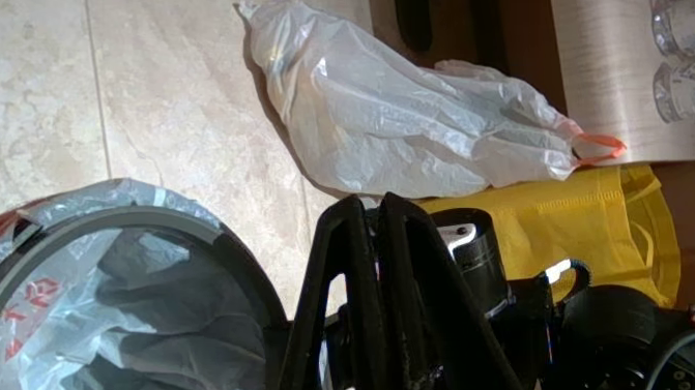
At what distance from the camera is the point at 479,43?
4.532 feet

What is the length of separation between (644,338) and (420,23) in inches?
38.24

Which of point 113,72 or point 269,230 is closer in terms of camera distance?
point 113,72

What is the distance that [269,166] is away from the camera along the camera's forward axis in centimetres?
93.6

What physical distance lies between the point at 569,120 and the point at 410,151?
200 millimetres

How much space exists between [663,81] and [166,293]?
70.6cm

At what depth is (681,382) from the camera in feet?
1.08

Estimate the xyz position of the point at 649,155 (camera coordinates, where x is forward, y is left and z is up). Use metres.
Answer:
(0.865, -0.375, 0.047)

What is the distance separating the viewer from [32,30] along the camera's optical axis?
2.416ft

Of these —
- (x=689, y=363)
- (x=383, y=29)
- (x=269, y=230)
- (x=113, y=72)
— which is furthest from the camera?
(x=383, y=29)

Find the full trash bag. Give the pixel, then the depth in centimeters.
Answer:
[394,112], 89.9 centimeters

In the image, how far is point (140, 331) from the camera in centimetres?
55.8

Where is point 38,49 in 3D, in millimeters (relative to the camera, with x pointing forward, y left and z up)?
(737, 341, 160)

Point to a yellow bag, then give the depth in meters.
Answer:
(579, 213), 0.884 meters

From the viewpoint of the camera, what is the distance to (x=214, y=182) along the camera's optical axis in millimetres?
866

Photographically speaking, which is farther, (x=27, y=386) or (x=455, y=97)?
(x=455, y=97)

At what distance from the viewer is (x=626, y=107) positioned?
0.84 metres

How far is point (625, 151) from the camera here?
2.533 feet

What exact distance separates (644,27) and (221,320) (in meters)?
0.68
